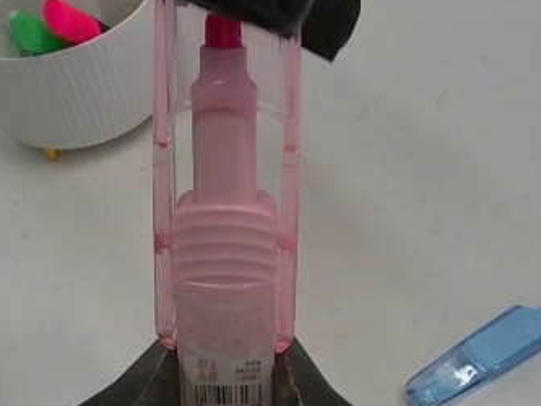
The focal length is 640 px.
(1) What's the range from the camera to pixel x=213, y=99? Give it in centimeters. Format: JSON
Solution: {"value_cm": 11.4}
(2) Range to pixel x=199, y=205? Give it in centimeters. Format: JSON
Solution: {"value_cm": 11.8}
(3) How far away from the viewer does pixel x=424, y=375 sit? Give it in centimeters. Format: JSON
Solution: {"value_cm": 32.3}
(4) depth from camera for pixel x=59, y=119
Give it in centimeters. Format: JSON
Solution: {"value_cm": 43.4}
(5) distance from camera to pixel x=207, y=119? Give it in centimeters. Format: JSON
Solution: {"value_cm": 11.5}
